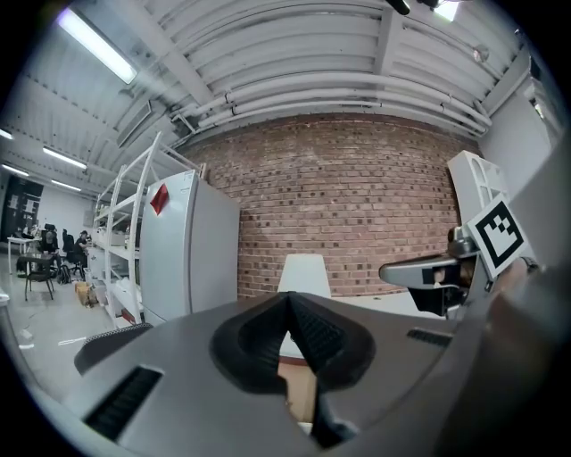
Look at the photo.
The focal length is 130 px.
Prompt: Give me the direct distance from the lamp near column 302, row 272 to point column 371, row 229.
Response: 813 mm

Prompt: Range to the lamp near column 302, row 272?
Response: About 457 mm from the camera.

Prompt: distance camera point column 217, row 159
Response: 1364 mm or so.

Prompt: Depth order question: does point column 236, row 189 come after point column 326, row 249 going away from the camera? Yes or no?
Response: Yes.

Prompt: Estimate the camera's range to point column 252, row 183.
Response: About 1219 mm from the camera.

